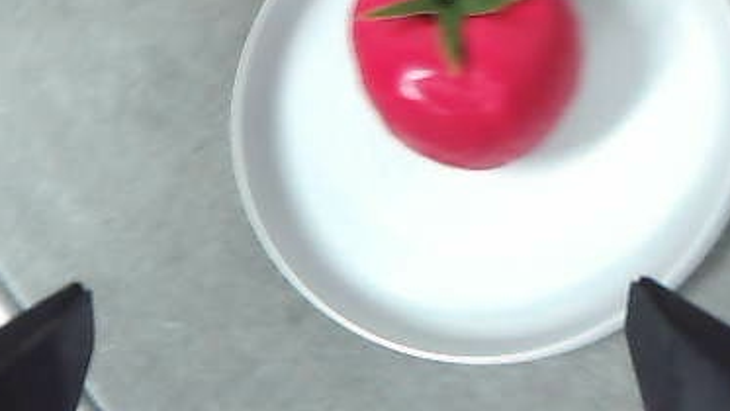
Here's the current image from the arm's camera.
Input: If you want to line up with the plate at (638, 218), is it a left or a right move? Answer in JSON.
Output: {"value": "right"}
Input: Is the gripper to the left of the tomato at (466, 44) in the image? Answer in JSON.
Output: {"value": true}
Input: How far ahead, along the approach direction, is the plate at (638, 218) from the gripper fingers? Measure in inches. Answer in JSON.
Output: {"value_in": 6.2}
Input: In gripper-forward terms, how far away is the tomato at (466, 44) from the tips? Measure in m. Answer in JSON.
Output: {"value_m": 0.160}
